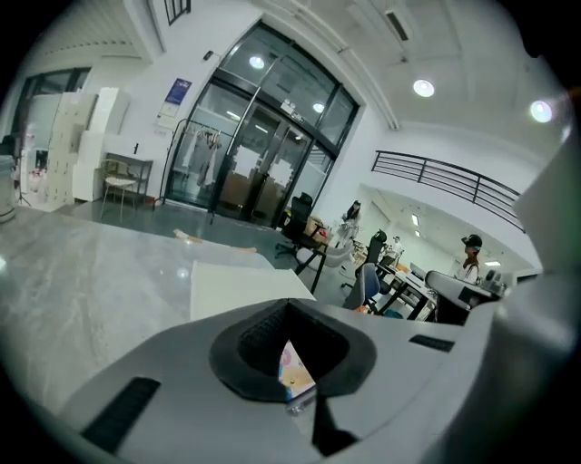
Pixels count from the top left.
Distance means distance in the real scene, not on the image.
Pixel x=296, y=208 and pixel x=258, y=126 sit about one hundred eighty-four centimetres from each other.
Pixel x=172, y=161 and pixel x=374, y=148 sit about five hundred twenty centimetres from each other.
Pixel x=341, y=268 and pixel x=326, y=220 sit about one hundred fifty-one centimetres from each other.
For pixel x=172, y=161 versus pixel x=374, y=148, the deeper object is pixel x=374, y=148.
Pixel x=296, y=208 appears at a camera distance of two hundred twenty-eight centimetres.
Comparing pixel x=326, y=220 and pixel x=258, y=126, the smaller distance from the camera belongs to pixel x=258, y=126.
The distance from the camera to pixel x=341, y=268 is two hundred eighty-eight centimetres.
From where the picture was taken, pixel x=187, y=205 is about two hundred thirty-three centimetres away.
